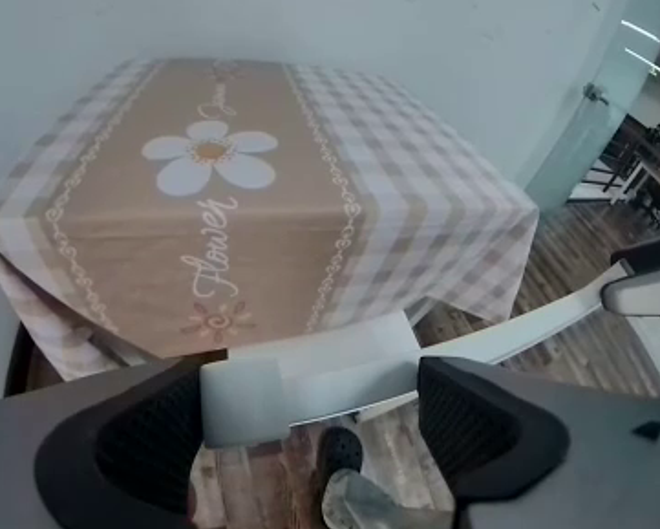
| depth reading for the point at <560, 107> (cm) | 113.9 |
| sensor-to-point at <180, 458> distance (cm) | 7.9 |
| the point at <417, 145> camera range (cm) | 44.8 |
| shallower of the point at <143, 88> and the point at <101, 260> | point at <101, 260> |
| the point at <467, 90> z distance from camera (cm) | 92.5 |
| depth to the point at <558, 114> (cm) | 115.9 |
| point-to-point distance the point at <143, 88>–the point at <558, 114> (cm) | 186.8 |
